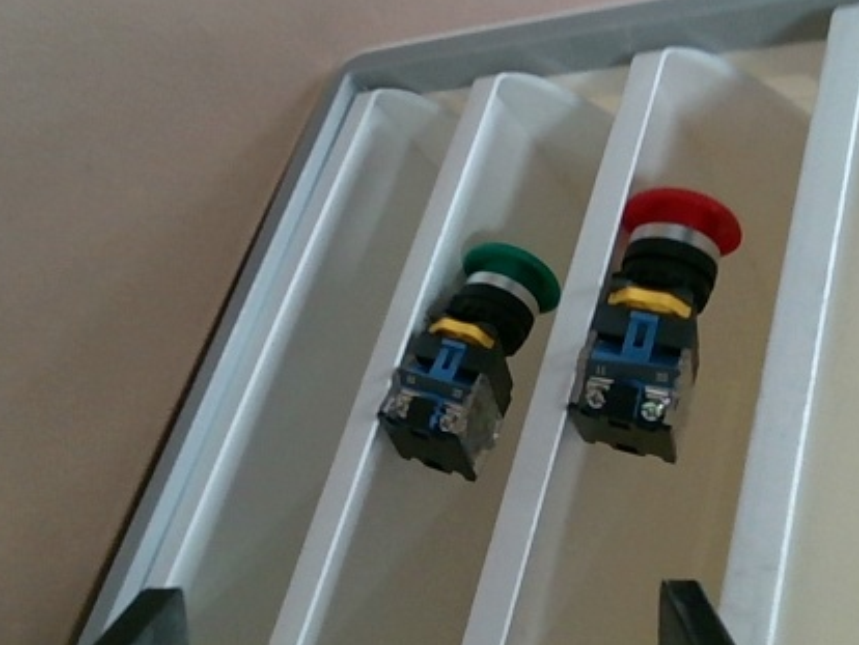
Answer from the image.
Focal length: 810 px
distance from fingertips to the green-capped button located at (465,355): 4 inches
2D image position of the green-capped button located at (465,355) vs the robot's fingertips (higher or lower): higher
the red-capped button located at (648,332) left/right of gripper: right
